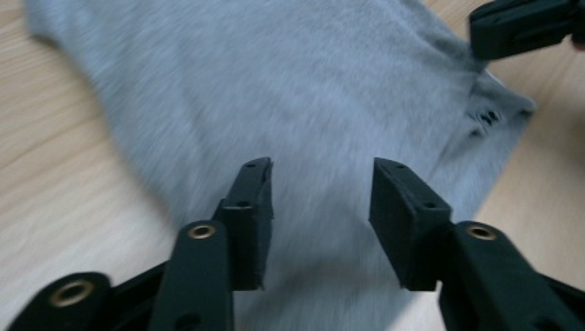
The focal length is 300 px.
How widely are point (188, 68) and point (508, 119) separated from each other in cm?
20.6

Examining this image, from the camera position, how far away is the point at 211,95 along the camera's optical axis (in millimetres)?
154

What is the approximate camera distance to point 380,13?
215 mm

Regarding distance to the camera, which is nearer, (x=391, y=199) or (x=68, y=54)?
(x=391, y=199)

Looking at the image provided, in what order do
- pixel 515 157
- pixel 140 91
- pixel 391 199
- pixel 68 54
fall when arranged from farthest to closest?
pixel 515 157 → pixel 68 54 → pixel 140 91 → pixel 391 199

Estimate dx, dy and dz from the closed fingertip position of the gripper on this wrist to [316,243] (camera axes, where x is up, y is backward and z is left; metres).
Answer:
(-0.022, -0.001, 0.000)

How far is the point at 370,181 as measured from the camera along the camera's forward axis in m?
0.145

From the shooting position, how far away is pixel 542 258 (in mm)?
157

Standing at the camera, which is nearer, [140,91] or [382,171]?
[382,171]

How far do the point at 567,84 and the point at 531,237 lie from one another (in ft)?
0.547

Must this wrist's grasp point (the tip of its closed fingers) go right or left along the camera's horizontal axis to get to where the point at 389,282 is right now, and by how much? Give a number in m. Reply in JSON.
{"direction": "right", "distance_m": 0.028}

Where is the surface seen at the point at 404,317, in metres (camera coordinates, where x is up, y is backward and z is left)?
(-0.058, -0.113, -0.043)

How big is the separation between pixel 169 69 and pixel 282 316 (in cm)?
13.4

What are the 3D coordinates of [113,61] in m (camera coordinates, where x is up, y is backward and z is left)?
(0.057, -0.162, 0.098)

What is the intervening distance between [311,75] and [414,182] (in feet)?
0.369

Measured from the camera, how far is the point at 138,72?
0.506ft

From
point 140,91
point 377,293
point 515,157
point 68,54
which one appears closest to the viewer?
point 377,293

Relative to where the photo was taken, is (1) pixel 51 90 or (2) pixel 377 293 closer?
(2) pixel 377 293

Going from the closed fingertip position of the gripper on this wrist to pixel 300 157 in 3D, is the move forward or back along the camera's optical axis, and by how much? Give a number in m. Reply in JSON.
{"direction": "forward", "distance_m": 0.028}

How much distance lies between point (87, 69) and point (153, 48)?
37mm

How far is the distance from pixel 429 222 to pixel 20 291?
143 mm

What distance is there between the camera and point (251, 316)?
95mm

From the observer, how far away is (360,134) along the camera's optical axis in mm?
163

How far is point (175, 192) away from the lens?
118 millimetres

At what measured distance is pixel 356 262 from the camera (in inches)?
4.50

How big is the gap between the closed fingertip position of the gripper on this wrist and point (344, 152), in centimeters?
4.4

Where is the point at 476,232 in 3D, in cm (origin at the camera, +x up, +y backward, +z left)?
(-1.5, -6.9, -4.3)
